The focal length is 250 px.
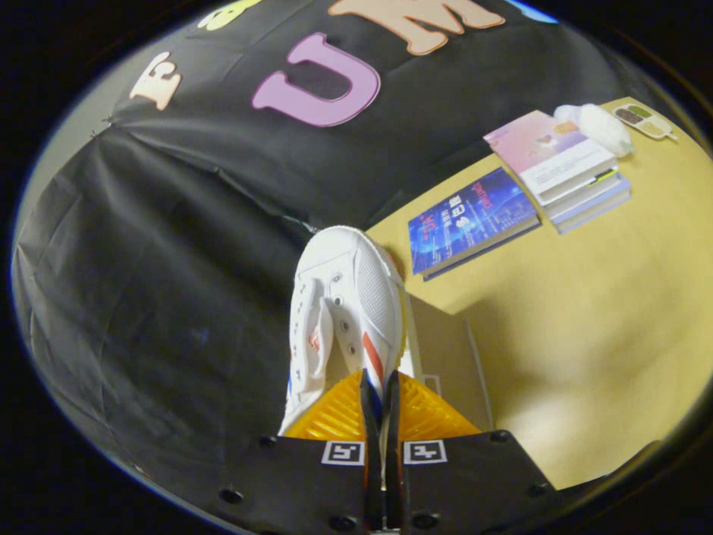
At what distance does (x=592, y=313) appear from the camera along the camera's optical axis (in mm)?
212

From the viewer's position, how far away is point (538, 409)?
8.11 inches

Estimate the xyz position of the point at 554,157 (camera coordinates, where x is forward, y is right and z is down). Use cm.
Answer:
(25.9, 30.0, -20.7)

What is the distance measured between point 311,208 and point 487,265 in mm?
677

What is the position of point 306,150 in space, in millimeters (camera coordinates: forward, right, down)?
(693, -167, -420)

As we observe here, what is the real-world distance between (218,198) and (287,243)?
1.072 ft

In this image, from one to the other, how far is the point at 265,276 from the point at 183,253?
290 millimetres

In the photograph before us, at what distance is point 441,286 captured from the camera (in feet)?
1.50

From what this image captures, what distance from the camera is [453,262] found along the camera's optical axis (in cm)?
44.3

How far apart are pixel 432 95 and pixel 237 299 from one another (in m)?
0.84

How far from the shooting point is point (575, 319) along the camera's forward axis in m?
0.23

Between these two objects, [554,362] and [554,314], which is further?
[554,314]

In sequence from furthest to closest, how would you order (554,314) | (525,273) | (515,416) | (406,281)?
1. (406,281)
2. (525,273)
3. (554,314)
4. (515,416)

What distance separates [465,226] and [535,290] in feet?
0.63

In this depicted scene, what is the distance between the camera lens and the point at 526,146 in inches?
12.40

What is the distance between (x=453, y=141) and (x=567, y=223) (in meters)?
0.45

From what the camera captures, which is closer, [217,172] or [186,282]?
[186,282]

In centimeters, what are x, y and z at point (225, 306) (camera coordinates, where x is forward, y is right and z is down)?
(65.0, -38.6, 12.3)

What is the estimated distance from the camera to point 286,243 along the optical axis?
0.84 m

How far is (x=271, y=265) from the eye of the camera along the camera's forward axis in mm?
788

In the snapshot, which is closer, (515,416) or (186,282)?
(515,416)

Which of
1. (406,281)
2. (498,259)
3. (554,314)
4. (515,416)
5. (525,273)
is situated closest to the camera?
(515,416)

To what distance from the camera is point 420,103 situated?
493 mm
